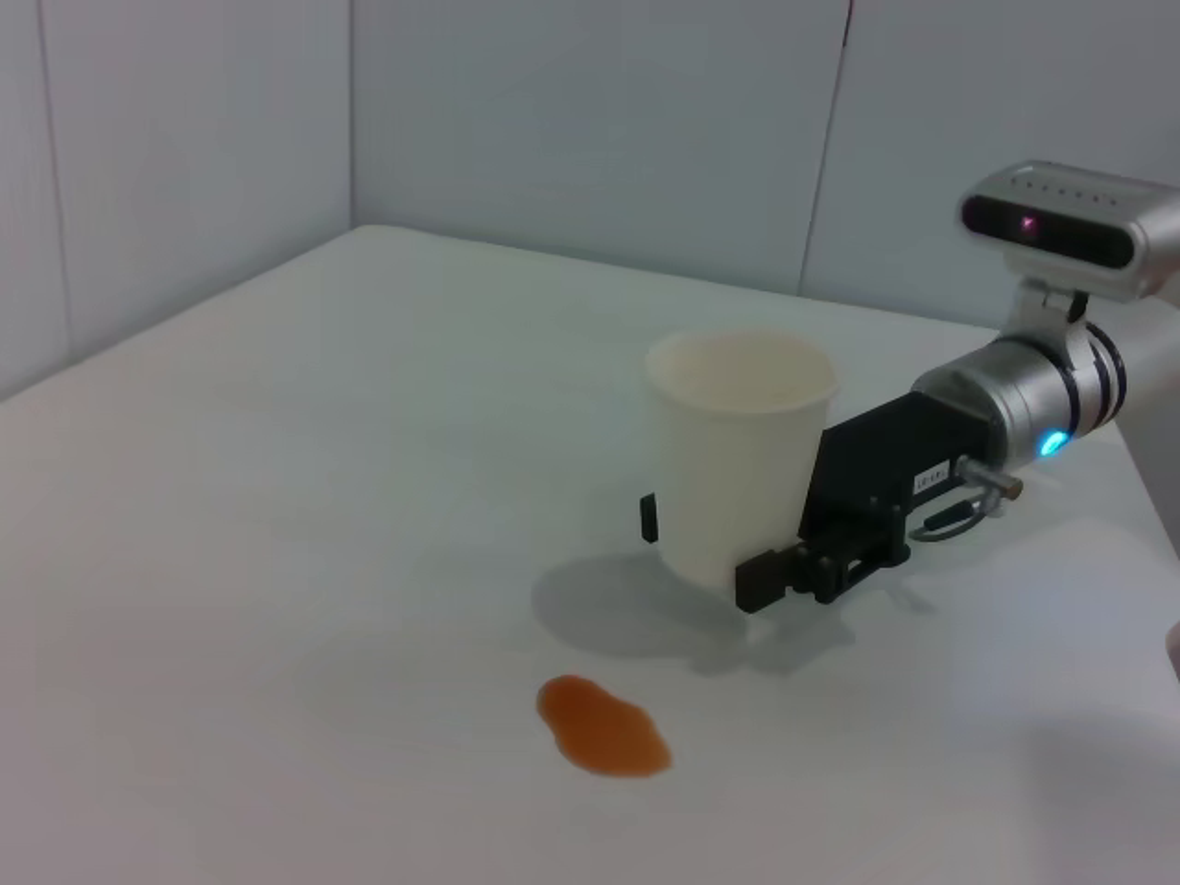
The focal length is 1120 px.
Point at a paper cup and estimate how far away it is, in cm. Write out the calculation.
Pixel: (738, 452)
Edge pixels: (737, 329), (753, 555)
Span in pixels = sqrt((753 - 737)**2 + (555 - 329)**2) = 227 px
True span ~ 8.7 cm
Distance = focal length * true span / span in pixels = 1120 * 8.7 / 227 = 42.9 cm
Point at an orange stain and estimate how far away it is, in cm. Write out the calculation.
Pixel: (603, 725)
Edge pixels: (537, 697), (666, 768)
Span in pixels = sqrt((666 - 537)**2 + (768 - 697)**2) = 147 px
True span ~ 5.4 cm
Distance = focal length * true span / span in pixels = 1120 * 5.4 / 147 = 41.1 cm
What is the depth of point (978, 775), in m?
0.399
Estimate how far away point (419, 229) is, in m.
0.943
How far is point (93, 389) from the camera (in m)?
0.593
